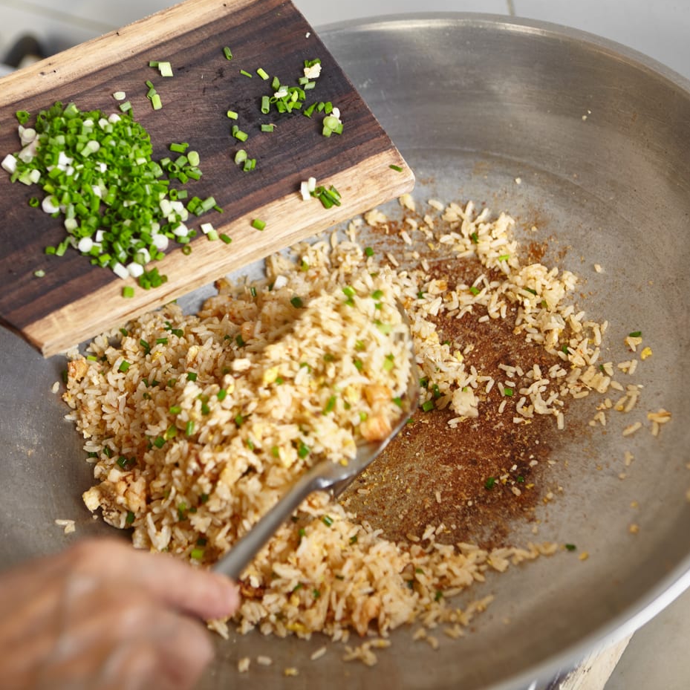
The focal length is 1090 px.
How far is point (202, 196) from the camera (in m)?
0.635
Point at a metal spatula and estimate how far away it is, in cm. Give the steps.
Position in the image: (321, 476)
Edges: (229, 576), (417, 373)
Span in the image = √((417 - 229)² + (576 - 373)²) = 277 px
Real span ≈ 14.8 cm
Distance from the camera = focal length × real span / span in the image = 1090 × 14.8 / 277 = 58.2 cm
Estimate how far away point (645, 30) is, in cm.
69.5
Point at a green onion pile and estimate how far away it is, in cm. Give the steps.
Position in the image: (109, 187)
Edges: (18, 118), (187, 243)
Span in the image = √((187 - 18)² + (243 - 118)²) = 210 px
Real span ≈ 12.1 cm
Distance from the camera = focal length × real span / span in the image = 1090 × 12.1 / 210 = 62.8 cm
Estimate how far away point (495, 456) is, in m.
0.650
